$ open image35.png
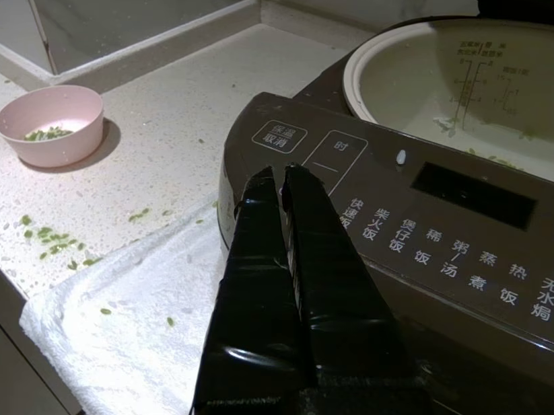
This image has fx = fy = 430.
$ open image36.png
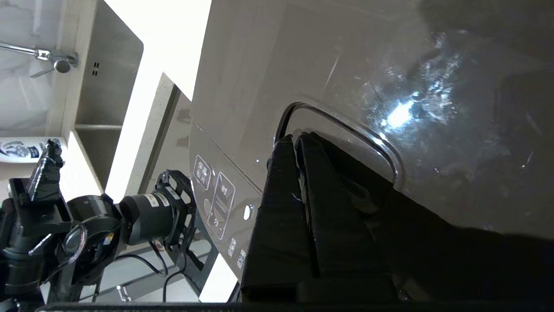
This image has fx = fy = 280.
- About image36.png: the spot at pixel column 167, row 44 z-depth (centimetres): 54.5
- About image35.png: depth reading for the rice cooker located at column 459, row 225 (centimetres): 16.4
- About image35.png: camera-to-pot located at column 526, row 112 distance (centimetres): 39.8
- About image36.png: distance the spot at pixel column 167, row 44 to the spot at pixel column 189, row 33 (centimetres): 8.0
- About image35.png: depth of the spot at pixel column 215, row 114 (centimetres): 57.3
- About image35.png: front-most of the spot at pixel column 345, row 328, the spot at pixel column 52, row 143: spot at pixel column 345, row 328
